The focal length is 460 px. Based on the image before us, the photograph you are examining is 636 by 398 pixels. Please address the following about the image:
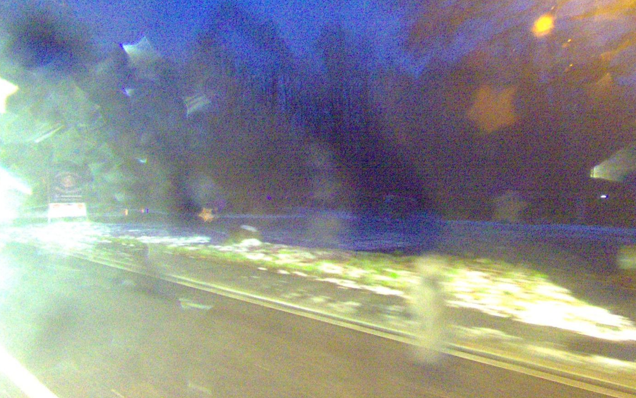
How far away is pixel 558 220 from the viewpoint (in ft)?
119

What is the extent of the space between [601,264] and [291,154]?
6446 centimetres

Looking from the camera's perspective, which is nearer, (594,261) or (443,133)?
(594,261)

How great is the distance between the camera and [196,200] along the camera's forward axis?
142ft

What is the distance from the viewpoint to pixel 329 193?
6078 cm

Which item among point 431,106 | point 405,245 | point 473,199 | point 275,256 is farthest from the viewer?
point 473,199

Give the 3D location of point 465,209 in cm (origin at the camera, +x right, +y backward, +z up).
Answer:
(1929, -5843, -135)

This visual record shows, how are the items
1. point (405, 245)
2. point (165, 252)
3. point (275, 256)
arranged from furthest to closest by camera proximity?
point (405, 245) → point (165, 252) → point (275, 256)

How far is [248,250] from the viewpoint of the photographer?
11.9 metres

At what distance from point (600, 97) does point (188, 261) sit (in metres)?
12.0

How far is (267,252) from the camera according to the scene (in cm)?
1112

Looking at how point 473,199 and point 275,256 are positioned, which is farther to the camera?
point 473,199

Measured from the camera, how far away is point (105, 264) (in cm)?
1068

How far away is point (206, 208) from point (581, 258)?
117 ft

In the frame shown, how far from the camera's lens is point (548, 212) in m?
32.0

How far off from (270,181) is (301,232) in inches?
802

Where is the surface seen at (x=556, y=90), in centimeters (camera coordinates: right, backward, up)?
(637, -1165, 281)

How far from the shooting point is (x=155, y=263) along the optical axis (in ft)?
34.6

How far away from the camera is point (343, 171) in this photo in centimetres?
6026

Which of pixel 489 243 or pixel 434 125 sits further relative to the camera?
pixel 434 125

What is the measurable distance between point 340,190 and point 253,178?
21.2 m

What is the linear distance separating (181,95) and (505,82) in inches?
2662

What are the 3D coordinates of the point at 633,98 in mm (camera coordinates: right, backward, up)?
(8714, -11874, 2672)
